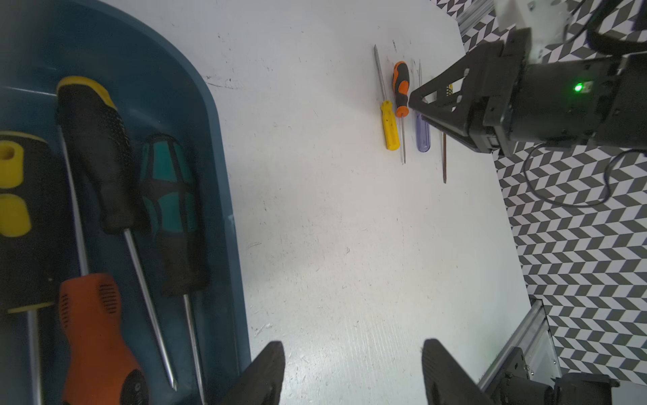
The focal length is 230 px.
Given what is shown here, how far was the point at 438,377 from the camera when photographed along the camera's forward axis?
0.077m

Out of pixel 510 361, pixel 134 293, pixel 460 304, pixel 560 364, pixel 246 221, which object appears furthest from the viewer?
pixel 560 364

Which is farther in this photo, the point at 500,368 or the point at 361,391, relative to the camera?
the point at 500,368

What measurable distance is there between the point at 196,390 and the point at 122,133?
165 millimetres

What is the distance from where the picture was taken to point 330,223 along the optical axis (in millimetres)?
252

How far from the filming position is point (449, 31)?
57.3 centimetres

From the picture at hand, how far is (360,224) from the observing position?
10.93 inches

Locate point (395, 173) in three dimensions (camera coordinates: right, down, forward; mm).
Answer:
(79, -61, 337)

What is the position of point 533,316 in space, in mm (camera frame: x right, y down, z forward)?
(461, 223, 550)

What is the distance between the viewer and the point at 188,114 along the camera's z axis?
5.82 inches

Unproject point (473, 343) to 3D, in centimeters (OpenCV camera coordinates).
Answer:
(21.5, 19.5, 37.6)

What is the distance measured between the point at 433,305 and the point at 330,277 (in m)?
0.182

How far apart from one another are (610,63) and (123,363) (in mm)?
340

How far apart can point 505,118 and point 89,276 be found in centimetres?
28.7

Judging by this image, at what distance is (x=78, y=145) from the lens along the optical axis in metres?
0.129

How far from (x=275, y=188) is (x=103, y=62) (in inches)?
5.08

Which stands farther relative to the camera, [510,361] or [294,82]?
[510,361]

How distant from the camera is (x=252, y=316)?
189 mm

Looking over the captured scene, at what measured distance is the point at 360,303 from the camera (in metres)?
0.256

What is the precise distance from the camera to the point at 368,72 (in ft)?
1.118

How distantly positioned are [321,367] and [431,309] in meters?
0.187

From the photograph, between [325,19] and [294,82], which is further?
[325,19]

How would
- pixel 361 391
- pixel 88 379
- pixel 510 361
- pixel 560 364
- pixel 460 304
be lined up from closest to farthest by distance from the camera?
pixel 88 379, pixel 361 391, pixel 460 304, pixel 510 361, pixel 560 364
